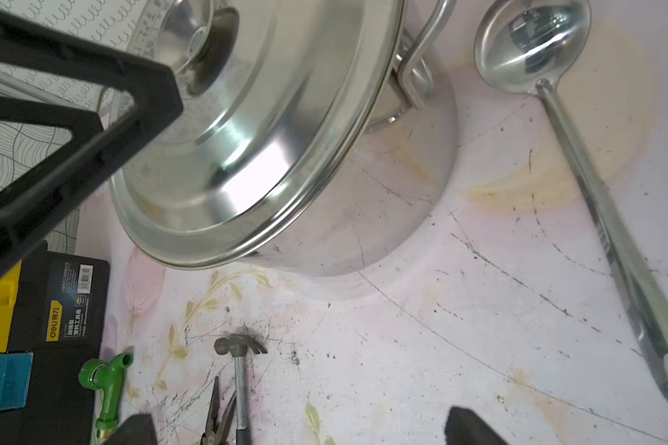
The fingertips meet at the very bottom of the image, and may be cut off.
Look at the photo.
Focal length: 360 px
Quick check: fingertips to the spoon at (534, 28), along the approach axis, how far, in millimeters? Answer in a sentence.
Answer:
For the fingertips to be even with the spoon at (534, 28), the arm must advance 219 millimeters.
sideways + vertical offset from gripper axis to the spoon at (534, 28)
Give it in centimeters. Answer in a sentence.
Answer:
The in-plane displacement from the gripper axis to the spoon at (534, 28) amounts to 16.3 centimeters right and 9.0 centimeters up.
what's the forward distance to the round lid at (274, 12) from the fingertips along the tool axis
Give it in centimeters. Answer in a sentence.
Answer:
To be level with the round lid at (274, 12), the gripper must still advance 15.9 centimeters.
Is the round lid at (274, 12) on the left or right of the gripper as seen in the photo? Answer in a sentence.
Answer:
Measured against the claw, the round lid at (274, 12) lies left.
